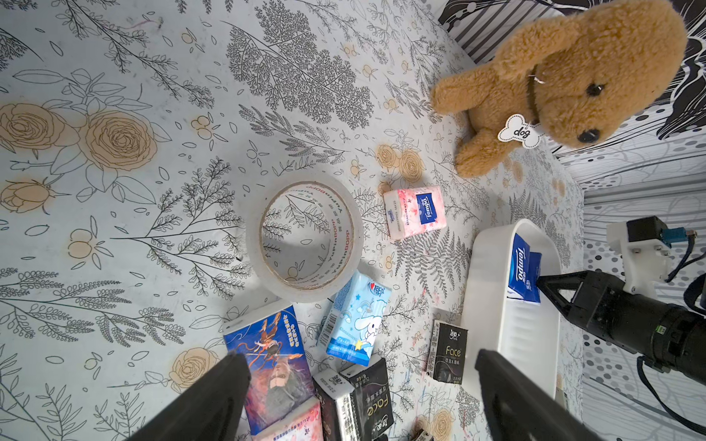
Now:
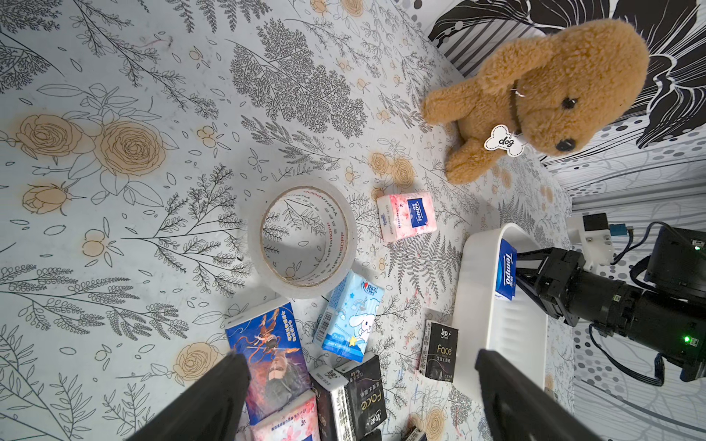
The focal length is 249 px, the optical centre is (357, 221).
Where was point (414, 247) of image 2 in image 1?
[422, 245]
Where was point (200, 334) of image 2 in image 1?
[197, 340]
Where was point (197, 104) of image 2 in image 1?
[191, 92]
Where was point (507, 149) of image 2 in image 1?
[523, 140]
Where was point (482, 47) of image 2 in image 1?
[496, 30]
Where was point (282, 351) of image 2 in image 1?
[285, 357]
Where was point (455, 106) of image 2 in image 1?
[466, 94]
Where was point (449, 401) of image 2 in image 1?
[456, 402]
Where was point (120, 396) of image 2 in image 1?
[112, 406]
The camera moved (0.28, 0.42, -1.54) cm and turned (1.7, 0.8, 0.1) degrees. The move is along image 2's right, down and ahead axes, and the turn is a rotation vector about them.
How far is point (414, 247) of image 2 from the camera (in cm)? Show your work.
In image 1: (422, 245)
Lens distortion: small
Without the rotation = (422, 245) rotated by (-1.7, -0.8, -0.1) degrees = (419, 252)
Shift in x = 419 - 414 = 5 px, too small to triangulate
Depth ≈ 34.1 cm
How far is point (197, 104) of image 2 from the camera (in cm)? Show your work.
In image 1: (191, 92)
Lens distortion: small, but non-square pixels can throw off triangulation
Depth ≈ 21.4 cm
